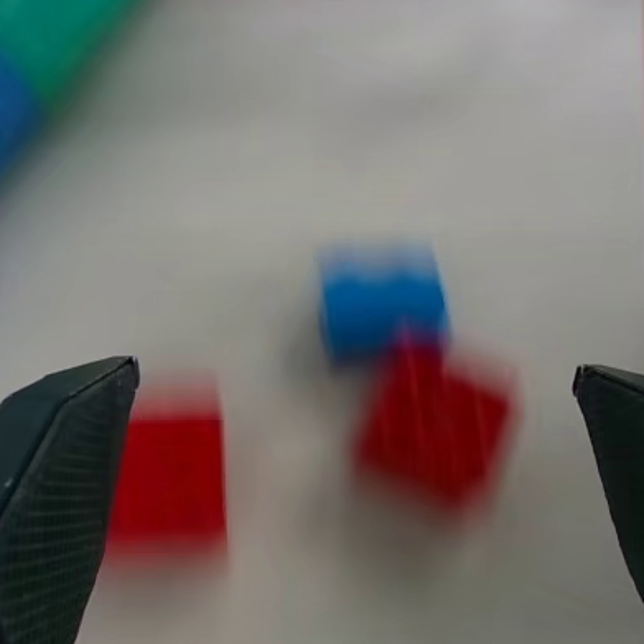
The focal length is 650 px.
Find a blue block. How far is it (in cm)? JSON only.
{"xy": [381, 298], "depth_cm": 17.5}
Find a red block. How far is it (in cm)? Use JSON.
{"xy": [434, 420], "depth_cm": 15.1}
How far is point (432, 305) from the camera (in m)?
0.174
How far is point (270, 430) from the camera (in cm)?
16.8
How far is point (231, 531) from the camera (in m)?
0.155
